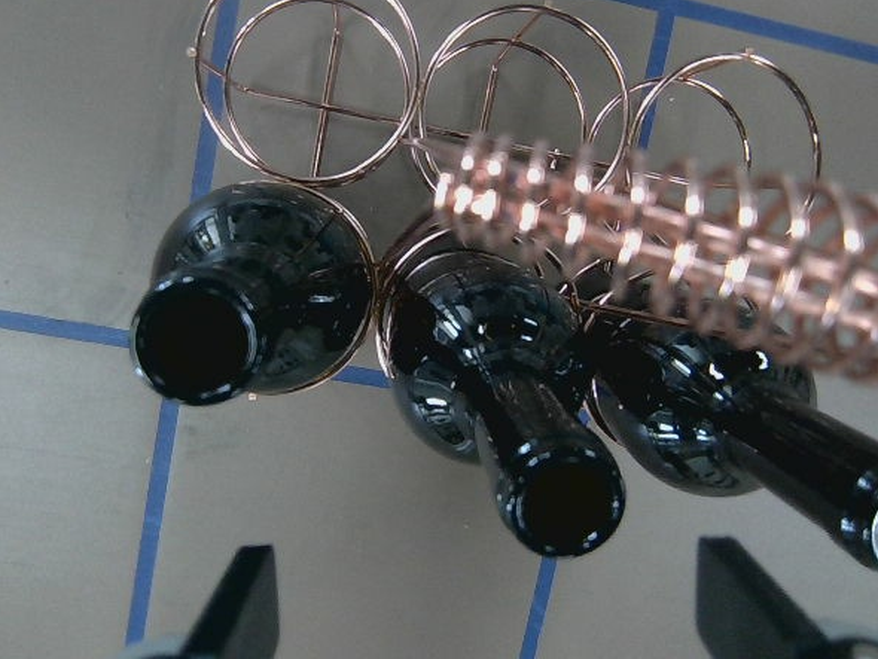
Shift needed to aim at the bottle located at (256, 302), excluding any forward motion? [mm]
left 47, up 59
